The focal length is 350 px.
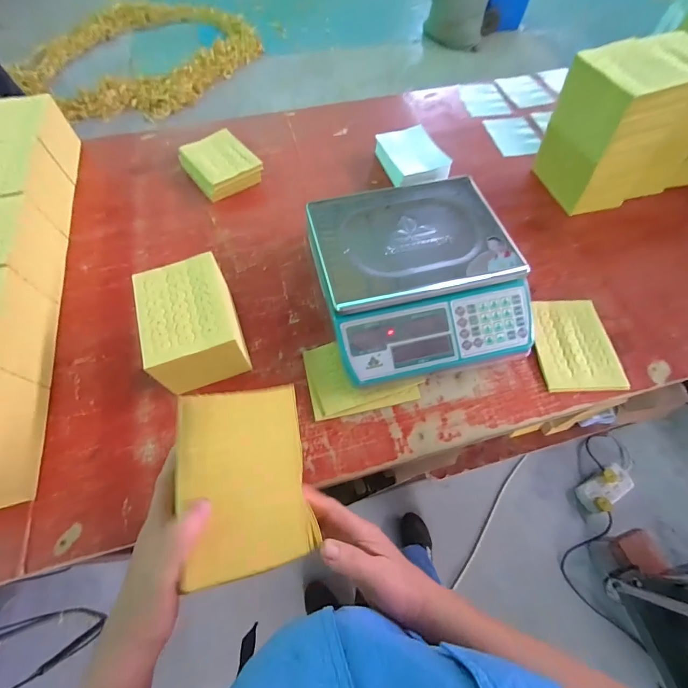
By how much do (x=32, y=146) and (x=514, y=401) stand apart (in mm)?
952

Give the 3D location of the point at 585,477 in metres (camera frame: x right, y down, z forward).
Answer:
(0.892, 0.494, 1.293)

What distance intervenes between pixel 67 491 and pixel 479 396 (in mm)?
587

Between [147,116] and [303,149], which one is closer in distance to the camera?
[303,149]

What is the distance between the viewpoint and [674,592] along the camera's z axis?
0.95 m

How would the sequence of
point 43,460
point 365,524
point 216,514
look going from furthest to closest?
point 43,460 > point 365,524 > point 216,514

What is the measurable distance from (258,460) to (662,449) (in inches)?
61.91

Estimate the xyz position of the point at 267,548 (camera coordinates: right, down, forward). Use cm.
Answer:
(-6.5, 17.4, 29.7)

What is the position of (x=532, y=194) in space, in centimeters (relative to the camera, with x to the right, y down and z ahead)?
(40.7, -32.4, 75.5)

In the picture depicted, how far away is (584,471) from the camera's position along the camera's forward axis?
1298 millimetres

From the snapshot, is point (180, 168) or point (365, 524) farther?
point (180, 168)

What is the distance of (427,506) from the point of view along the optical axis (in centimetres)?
124.8

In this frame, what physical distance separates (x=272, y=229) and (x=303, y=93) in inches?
86.57

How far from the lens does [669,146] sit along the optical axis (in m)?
0.62

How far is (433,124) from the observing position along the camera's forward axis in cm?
89.4

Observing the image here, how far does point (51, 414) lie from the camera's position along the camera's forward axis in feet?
1.69

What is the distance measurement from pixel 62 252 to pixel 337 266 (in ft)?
1.74

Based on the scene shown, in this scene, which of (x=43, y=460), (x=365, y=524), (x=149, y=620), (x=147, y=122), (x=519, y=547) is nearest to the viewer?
(x=149, y=620)

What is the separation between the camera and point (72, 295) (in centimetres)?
61.6

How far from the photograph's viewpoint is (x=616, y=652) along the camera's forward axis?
1.04 metres

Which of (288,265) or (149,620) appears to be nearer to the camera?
(149,620)

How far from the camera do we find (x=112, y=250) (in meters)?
0.67

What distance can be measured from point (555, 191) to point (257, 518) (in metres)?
0.79
